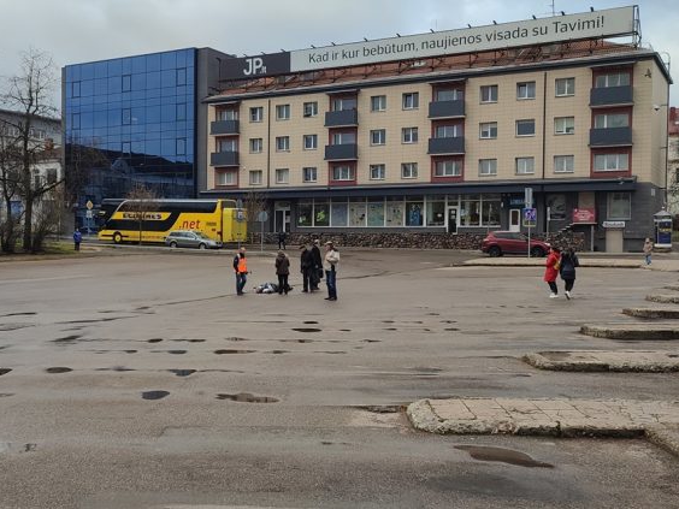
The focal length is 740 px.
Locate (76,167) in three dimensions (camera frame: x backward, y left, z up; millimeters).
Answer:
(-47136, 17245, 5690)

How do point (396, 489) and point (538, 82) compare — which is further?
point (538, 82)

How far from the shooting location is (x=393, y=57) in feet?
196

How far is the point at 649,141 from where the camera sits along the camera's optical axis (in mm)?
50075

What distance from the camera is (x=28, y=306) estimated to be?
56.8 feet

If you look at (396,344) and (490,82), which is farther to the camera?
(490,82)

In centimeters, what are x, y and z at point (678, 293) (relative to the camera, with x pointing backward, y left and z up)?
(-1973, -860, -98)

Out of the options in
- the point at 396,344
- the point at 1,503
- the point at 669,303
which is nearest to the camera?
the point at 1,503

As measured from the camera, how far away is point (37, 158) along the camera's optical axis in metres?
43.2

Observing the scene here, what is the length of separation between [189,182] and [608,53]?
3851cm

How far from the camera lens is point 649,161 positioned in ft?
165

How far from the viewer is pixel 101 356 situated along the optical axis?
9.99 metres

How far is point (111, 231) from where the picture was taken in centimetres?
5820

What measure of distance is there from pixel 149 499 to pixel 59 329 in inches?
378

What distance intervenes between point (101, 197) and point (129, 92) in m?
11.2

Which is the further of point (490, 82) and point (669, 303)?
point (490, 82)

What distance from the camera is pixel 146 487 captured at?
4.65m

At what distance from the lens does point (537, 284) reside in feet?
79.2

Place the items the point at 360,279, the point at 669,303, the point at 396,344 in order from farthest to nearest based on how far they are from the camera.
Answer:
the point at 360,279 > the point at 669,303 > the point at 396,344

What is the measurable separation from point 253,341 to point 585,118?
45.3 metres

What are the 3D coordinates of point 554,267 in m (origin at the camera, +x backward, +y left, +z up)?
(-19.43, -5.44, -0.34)

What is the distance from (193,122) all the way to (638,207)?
4028cm

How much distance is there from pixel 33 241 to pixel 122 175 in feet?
106
